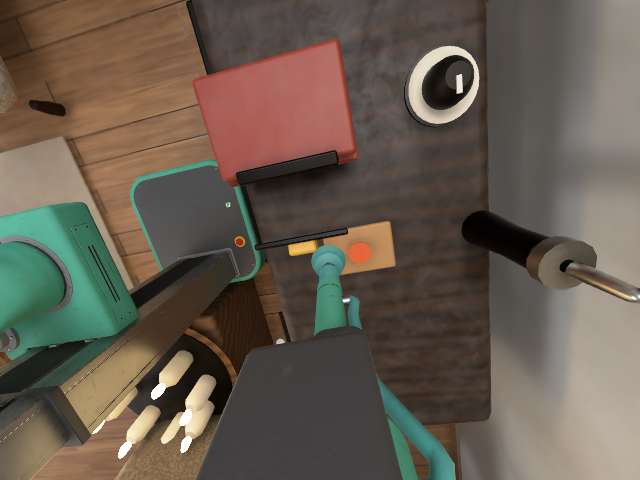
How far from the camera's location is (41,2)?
1.067 m

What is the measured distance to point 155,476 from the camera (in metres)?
0.826

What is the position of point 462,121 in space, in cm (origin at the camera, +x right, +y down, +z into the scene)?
(25.1, -20.9, 42.4)

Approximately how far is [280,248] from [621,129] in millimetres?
614

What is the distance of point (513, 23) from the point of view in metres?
0.554

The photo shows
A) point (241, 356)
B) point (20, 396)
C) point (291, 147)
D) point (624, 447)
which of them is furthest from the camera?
point (241, 356)

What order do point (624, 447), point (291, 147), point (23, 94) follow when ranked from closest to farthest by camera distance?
point (291, 147) → point (624, 447) → point (23, 94)

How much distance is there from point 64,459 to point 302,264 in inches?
124.73

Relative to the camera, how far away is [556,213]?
0.532 meters

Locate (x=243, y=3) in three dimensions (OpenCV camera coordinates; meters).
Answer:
(-0.126, -0.388, 0.395)

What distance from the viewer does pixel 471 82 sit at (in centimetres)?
35.4

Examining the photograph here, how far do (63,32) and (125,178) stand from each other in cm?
65.8

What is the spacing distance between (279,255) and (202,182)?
670 mm

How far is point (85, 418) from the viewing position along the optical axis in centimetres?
44.1

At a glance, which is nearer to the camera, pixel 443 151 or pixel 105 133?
pixel 443 151

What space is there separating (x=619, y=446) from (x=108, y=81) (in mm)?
2092

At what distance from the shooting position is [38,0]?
1.065 m

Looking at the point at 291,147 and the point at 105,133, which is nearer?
the point at 291,147

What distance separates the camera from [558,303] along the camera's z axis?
0.570m

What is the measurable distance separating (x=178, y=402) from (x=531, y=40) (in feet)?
5.306

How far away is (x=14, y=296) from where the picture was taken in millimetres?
421

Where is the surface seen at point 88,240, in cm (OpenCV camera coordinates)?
(-49.1, 0.1, 51.0)

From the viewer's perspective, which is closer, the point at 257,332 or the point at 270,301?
the point at 257,332
